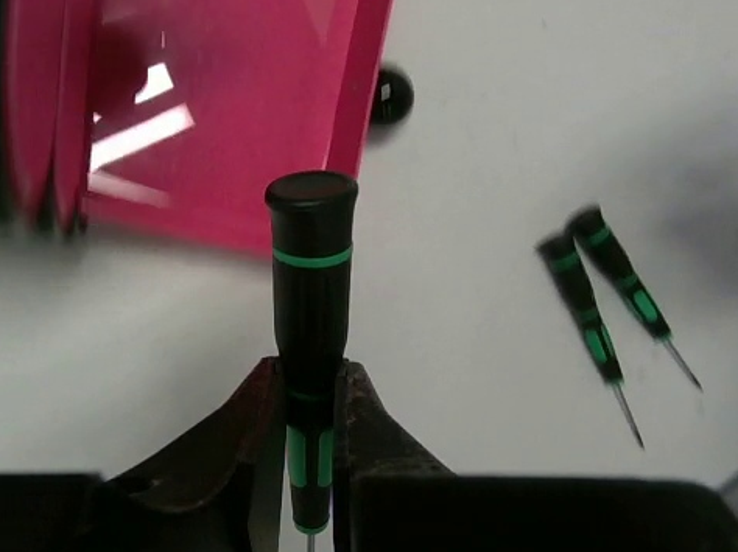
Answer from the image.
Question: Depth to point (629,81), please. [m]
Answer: 0.371 metres

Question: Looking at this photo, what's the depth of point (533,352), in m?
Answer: 0.352 metres

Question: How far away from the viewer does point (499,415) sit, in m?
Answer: 0.346 metres

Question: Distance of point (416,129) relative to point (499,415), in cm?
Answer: 16.4 centimetres

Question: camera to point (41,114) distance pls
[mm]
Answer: 174 millimetres

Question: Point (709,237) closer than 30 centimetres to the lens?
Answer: no

